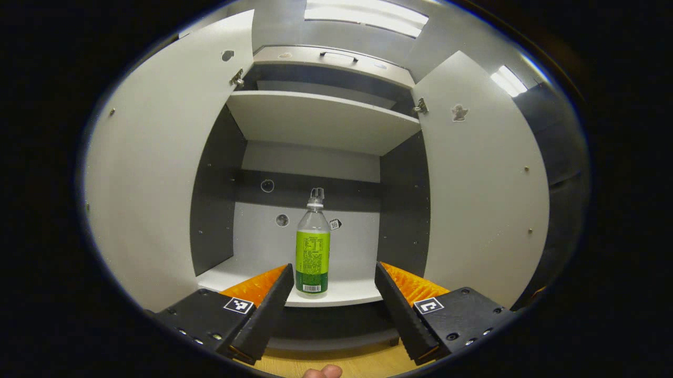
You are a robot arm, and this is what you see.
Input: When you look at this photo, can you tell me which of the two, the surface at (458, 287) or the surface at (375, 185), is positioned farther away from the camera that took it?
Output: the surface at (375, 185)
Input: When you look at this photo, can you tell me which of the two, the surface at (402, 199) or the surface at (299, 302), is positioned farther away from the camera that took it?
Output: the surface at (402, 199)
Input: When you look at this photo, can you tell me which of the two, the surface at (377, 76) or the surface at (467, 177), is positioned farther away from the camera that took it?
Output: the surface at (377, 76)
Input: Can you measure the surface at (299, 302) to the surface at (402, 199), in m?
Output: around 0.364 meters
Input: Would the surface at (332, 170) be more than 0.2 meters from the camera in this shot? (Y/N)
Output: Y
